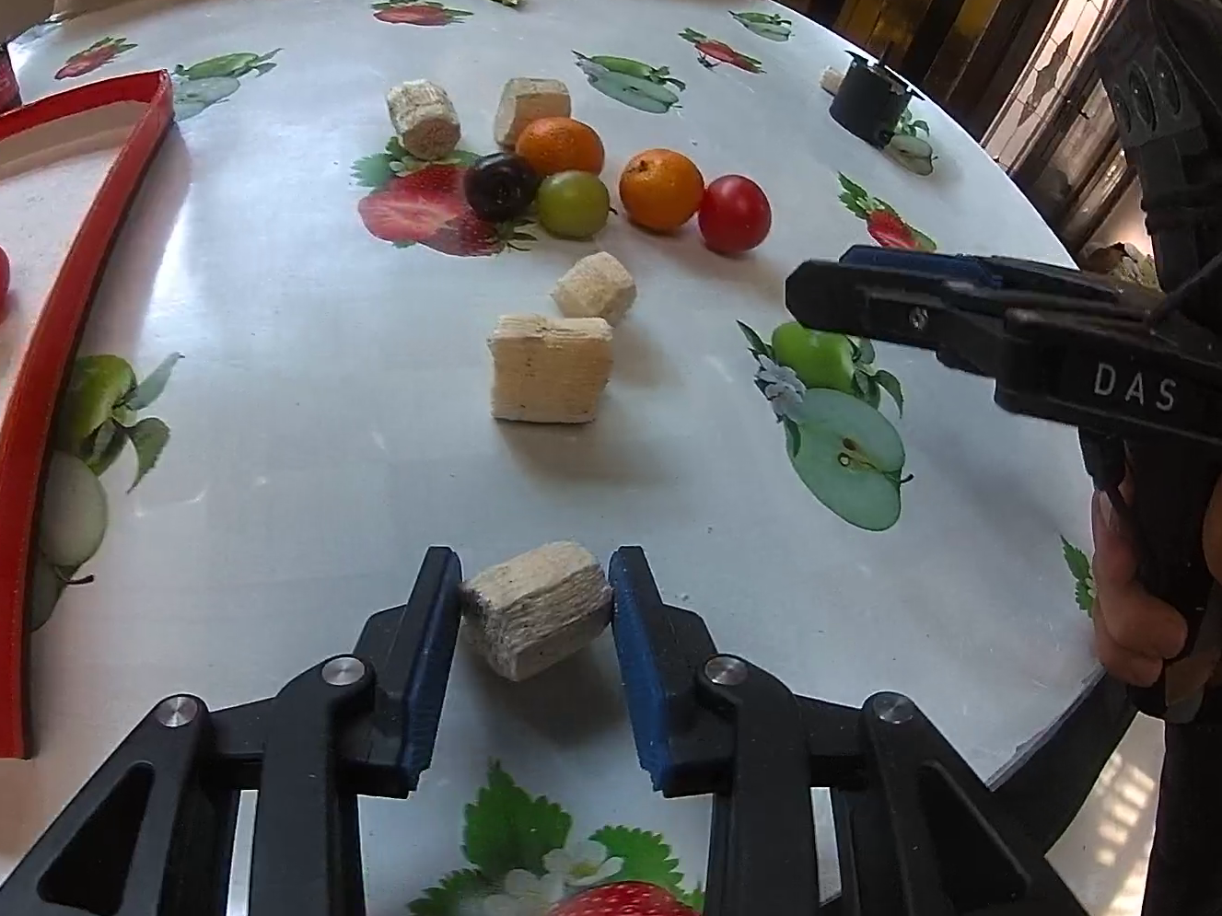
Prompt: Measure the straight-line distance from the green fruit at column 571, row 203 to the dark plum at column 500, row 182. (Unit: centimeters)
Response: The distance is about 2.7 centimeters.

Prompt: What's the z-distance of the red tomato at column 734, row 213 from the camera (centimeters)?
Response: 20.8 centimeters.

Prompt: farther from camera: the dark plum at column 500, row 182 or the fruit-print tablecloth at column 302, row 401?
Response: The dark plum, I'd say.

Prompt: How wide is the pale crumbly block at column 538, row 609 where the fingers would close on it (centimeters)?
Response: The pale crumbly block at column 538, row 609: about 3.1 centimeters.

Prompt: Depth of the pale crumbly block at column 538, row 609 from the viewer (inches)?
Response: I'd estimate 4.3 inches.

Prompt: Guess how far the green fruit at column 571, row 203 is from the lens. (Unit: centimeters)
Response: That's 19.9 centimeters.

